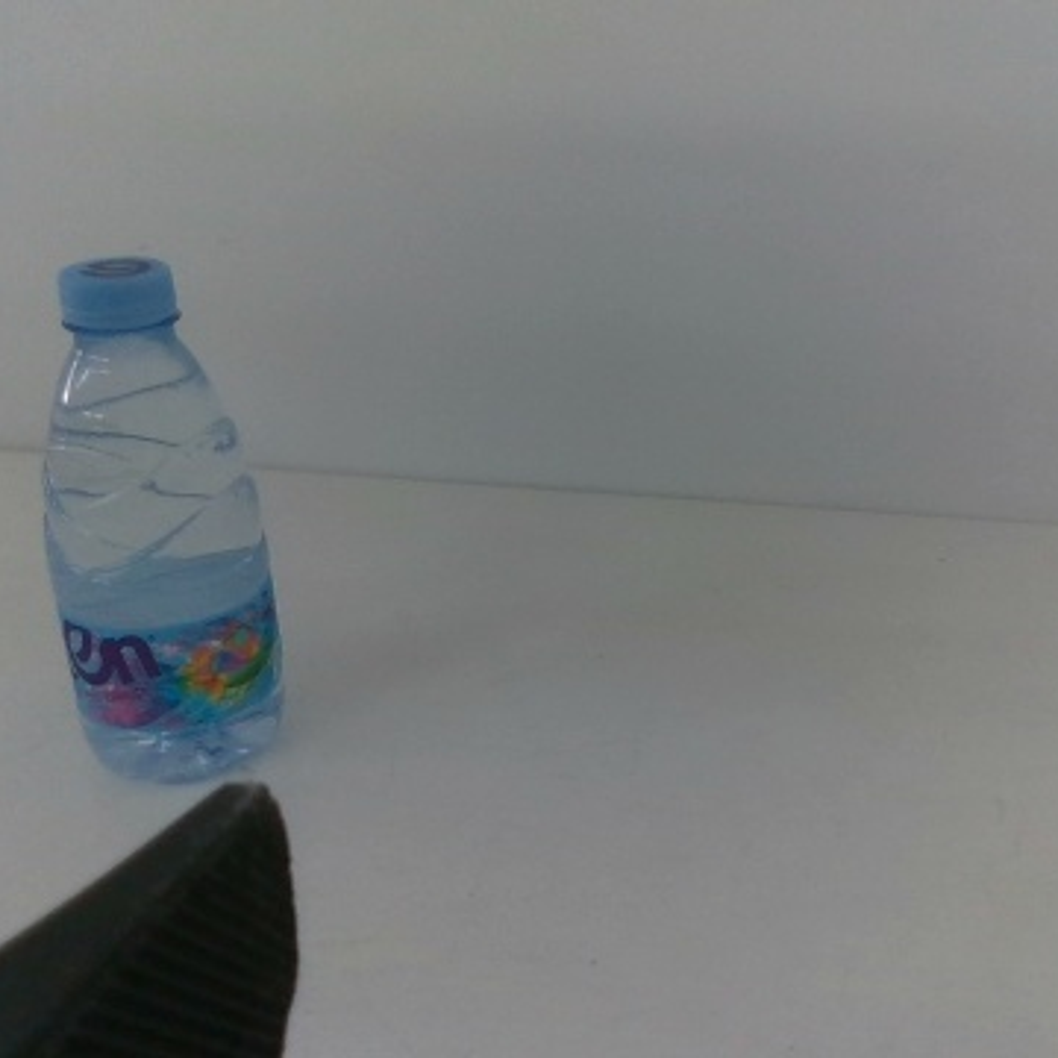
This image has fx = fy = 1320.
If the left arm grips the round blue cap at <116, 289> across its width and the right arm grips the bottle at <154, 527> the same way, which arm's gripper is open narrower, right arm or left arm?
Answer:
Left arm
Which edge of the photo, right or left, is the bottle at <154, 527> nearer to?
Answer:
Left
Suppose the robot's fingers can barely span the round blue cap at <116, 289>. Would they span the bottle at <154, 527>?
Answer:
No
